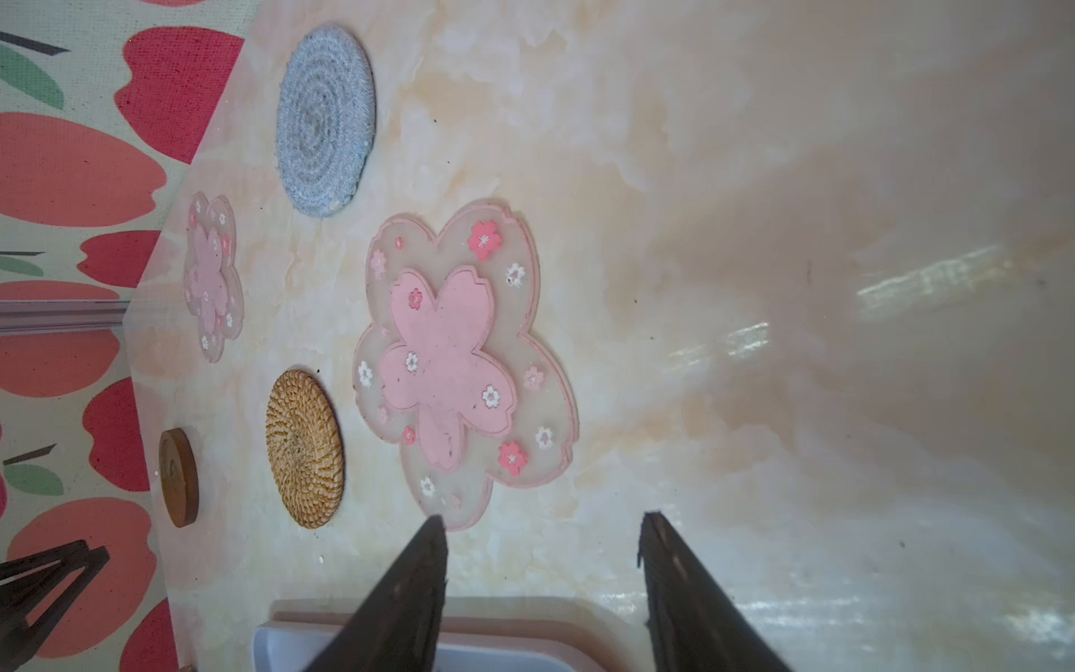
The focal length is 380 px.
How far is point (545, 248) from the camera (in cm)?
15.3
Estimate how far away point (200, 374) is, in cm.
40.6
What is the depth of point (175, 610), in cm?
52.7
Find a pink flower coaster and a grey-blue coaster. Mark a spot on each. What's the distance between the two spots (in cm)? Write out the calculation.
Pink flower coaster: pixel (461, 386), depth ≈ 18.4 cm
Grey-blue coaster: pixel (326, 113), depth ≈ 22.5 cm
Offset across the image ≈ 17.2 cm
Depth offset = 22.5 - 18.4 = 4.1 cm
Distance = sqrt(offset across the image^2 + depth offset^2) = sqrt(17.2^2 + 4.1^2) = 17.7 cm
